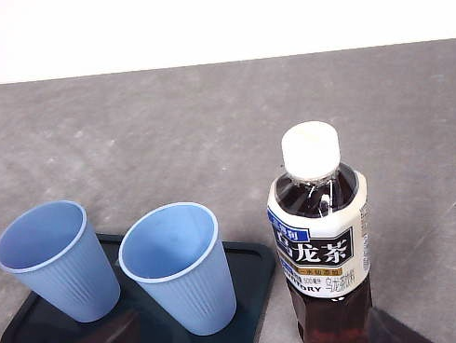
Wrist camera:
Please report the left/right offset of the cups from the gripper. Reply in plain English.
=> Best guess: 16.3 centimetres to the left.
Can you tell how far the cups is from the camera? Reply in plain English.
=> I'd say 34.7 centimetres.
